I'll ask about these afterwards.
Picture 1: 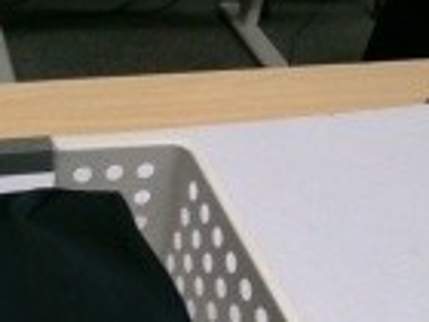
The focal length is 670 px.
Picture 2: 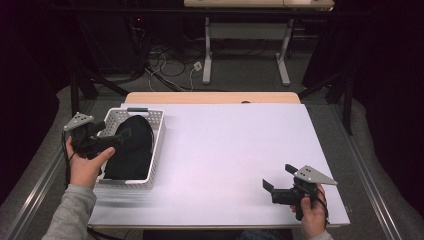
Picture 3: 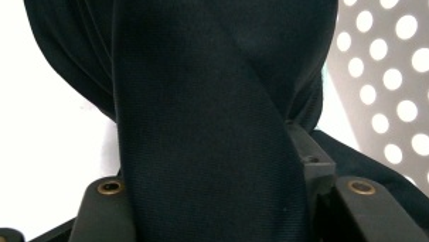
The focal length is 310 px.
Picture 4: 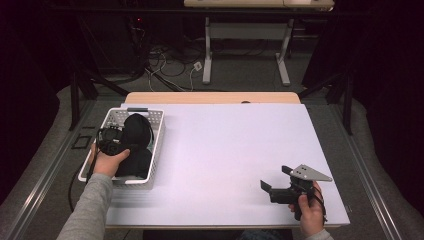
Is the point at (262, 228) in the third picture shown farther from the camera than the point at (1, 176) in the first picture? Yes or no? no
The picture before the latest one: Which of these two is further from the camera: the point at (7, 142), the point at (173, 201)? the point at (7, 142)
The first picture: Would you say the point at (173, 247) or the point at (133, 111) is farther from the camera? the point at (133, 111)
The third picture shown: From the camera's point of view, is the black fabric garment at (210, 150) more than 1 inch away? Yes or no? yes
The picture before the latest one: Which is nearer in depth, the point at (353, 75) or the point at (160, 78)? the point at (160, 78)
